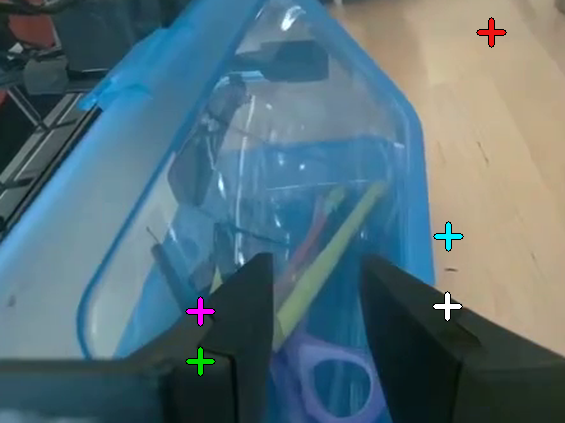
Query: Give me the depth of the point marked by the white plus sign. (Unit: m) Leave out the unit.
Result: 0.074
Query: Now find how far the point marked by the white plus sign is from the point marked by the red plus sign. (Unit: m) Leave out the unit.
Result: 0.388
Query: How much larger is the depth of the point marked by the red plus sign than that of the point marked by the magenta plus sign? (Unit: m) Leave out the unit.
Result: 0.303
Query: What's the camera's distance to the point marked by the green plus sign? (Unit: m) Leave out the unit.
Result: 0.055
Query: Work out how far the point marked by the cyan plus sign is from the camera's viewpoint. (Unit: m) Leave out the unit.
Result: 0.238
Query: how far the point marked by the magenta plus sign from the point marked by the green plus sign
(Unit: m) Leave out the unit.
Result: 0.017
